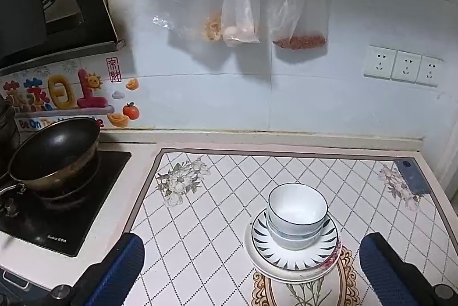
Operator: Pushing it away from the image centre, which direction does the wok go: right or left?
Robot: Left.
Operator: Which side should I shove the wok from, left or right, so it slides out of the frame across the closer side edge?
Robot: Right.
